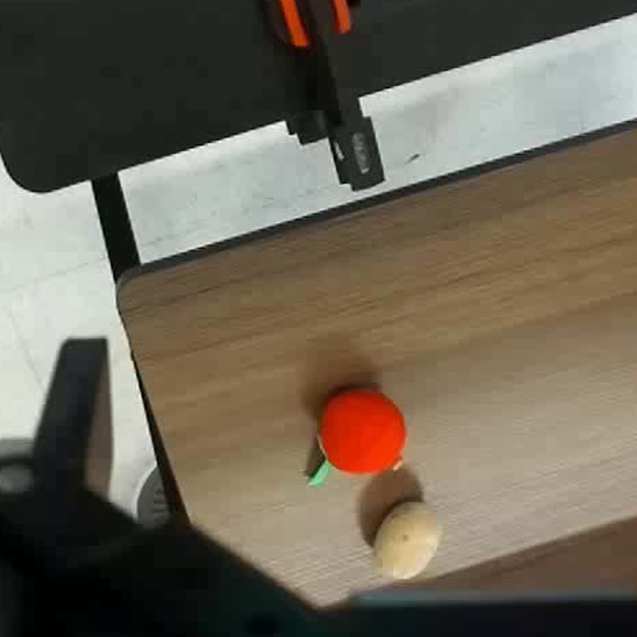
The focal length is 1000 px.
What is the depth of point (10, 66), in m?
0.468
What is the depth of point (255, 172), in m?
1.439
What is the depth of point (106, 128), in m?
0.489
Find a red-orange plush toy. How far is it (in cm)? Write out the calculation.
Position in the image: (365, 419)
Opposite edges: (319, 433), (404, 448)
Apparent size = sqrt((404 - 319)**2 + (448 - 433)**2) = 86 px
Actual size ~ 5.5 cm
Depth = focal length * actual size / apparent size = 1000 * 5.5 / 86 = 64.0 cm
